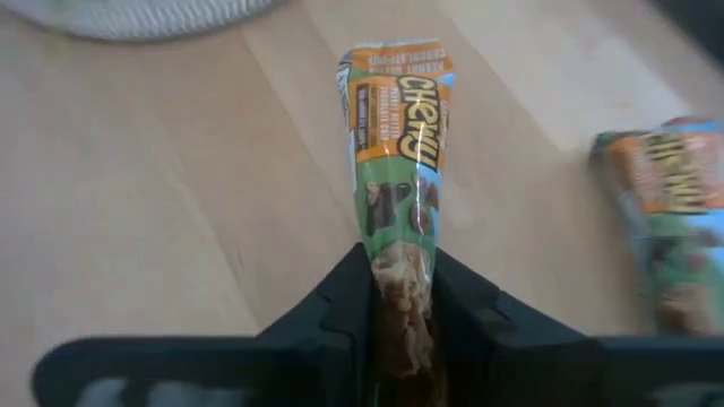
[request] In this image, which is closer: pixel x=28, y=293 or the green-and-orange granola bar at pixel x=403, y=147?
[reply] green-and-orange granola bar at pixel x=403, y=147
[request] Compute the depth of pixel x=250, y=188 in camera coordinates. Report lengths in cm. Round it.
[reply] 14
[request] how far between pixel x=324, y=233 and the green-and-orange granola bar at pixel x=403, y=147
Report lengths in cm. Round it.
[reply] 6
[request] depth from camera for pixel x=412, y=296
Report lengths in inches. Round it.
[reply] 3
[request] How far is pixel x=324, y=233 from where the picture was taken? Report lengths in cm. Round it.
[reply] 14
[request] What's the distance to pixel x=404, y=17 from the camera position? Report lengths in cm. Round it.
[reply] 18
